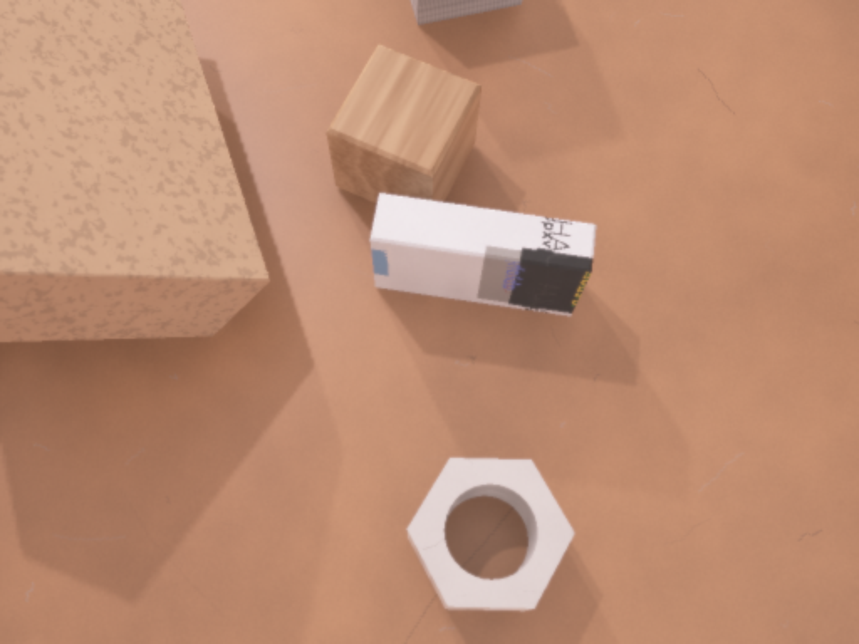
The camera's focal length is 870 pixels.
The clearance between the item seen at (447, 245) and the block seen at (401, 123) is 0.8 cm.
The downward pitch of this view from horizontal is 70°.
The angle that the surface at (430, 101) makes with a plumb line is 90°.
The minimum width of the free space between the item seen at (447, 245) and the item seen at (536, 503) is 5.1 cm.
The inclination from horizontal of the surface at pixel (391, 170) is 90°.
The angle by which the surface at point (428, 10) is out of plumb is 0°.
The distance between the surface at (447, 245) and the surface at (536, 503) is 7.4 cm.
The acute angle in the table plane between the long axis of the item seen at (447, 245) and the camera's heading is 84°.
